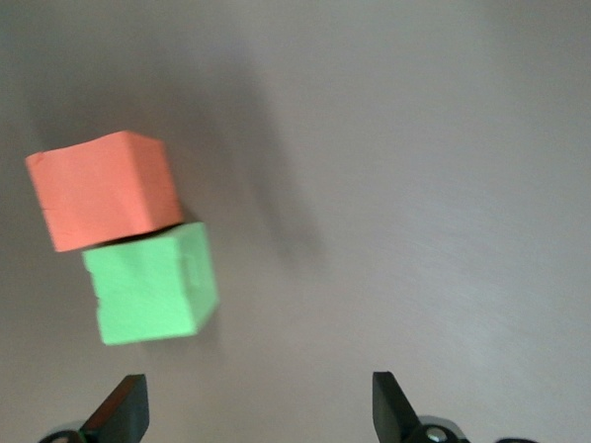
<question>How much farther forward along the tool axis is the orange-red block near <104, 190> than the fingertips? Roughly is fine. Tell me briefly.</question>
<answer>7 centimetres.</answer>
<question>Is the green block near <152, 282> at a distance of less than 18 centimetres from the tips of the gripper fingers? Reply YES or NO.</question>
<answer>YES</answer>
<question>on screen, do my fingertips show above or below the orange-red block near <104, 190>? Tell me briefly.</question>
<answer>In the frame, the fingertips are below the orange-red block near <104, 190>.</answer>
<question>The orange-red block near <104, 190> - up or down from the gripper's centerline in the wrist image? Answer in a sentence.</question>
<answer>Head up to aim at the orange-red block near <104, 190>.</answer>
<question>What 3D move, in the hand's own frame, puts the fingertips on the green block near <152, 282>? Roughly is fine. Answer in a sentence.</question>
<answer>The TCP reaches the green block near <152, 282> after a tool-frame translation of 7 centimetres to the left, 3 centimetres up and 6 centimetres forward.</answer>
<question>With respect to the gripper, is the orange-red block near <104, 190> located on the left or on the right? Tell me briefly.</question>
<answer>The orange-red block near <104, 190>? left.</answer>
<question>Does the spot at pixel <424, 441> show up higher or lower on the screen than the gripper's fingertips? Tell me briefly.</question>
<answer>The spot at pixel <424, 441> is lower in the photo.</answer>
